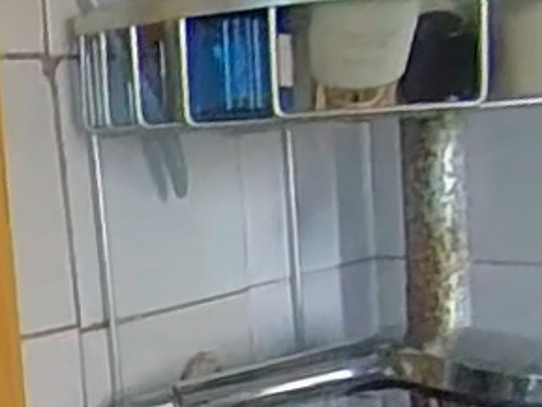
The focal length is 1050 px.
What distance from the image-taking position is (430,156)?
26.66 inches

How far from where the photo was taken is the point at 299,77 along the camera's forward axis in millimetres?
538

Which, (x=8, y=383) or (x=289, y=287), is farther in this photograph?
(x=289, y=287)

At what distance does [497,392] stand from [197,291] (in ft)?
0.587

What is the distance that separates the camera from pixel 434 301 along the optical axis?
26.49 inches

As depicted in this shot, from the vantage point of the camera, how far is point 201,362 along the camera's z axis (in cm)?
63.5

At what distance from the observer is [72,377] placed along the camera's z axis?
1.846 ft

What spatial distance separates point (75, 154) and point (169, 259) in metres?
0.093

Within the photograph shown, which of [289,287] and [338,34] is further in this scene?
[289,287]

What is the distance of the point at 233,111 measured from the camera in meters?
0.511

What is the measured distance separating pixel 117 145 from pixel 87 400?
0.142m

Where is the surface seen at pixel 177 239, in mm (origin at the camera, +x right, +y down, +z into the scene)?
(-55, 21, 621)

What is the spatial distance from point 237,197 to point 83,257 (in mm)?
128

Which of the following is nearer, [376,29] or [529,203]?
[376,29]

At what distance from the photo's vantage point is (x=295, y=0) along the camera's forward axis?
0.494 metres

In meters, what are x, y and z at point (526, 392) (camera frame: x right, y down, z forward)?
(0.128, 0.098, 0.570)

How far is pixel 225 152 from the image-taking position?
0.645 m

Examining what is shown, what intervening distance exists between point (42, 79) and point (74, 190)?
0.204ft

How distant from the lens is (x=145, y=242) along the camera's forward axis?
599 mm

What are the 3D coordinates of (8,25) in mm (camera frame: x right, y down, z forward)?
(-139, -95, 549)

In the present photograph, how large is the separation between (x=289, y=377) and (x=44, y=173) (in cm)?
17.1
